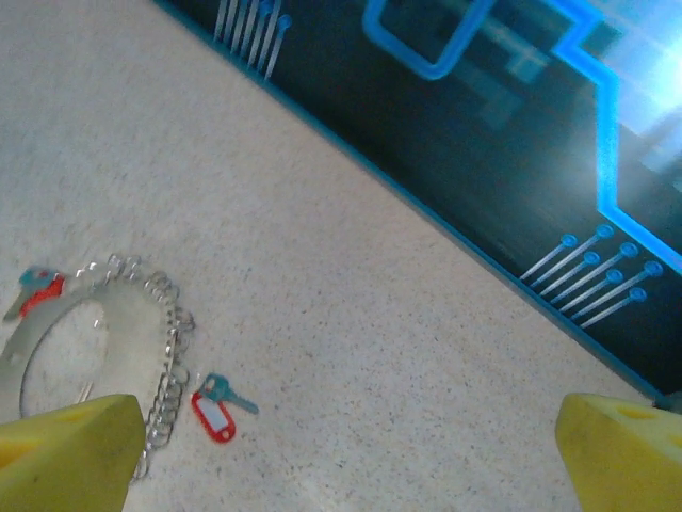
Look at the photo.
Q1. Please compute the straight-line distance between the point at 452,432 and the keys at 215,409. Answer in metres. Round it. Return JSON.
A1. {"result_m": 0.23}

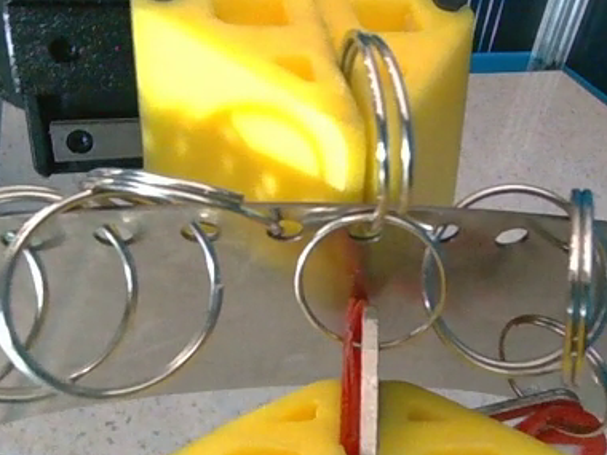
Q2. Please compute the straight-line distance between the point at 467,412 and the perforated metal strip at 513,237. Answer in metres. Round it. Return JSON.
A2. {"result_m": 0.02}

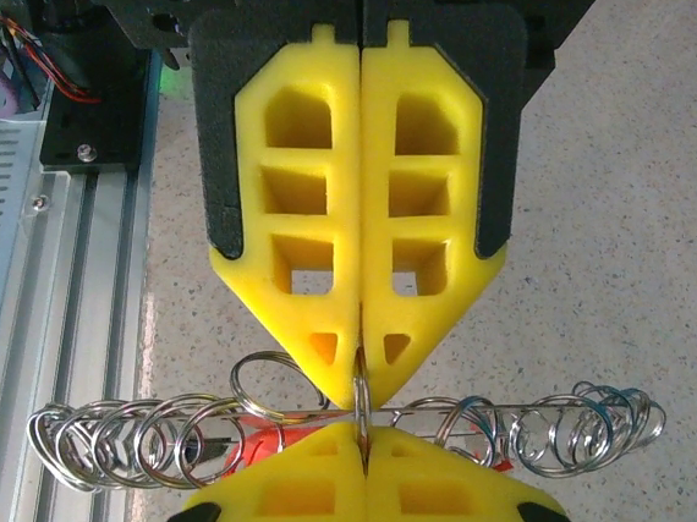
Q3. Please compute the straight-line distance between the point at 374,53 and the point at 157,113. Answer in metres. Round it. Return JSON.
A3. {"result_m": 0.38}

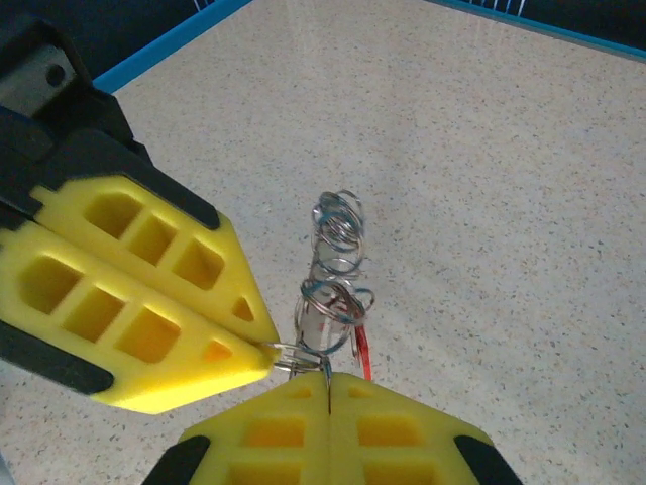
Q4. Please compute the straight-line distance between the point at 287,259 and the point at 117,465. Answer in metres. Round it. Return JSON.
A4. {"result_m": 0.21}

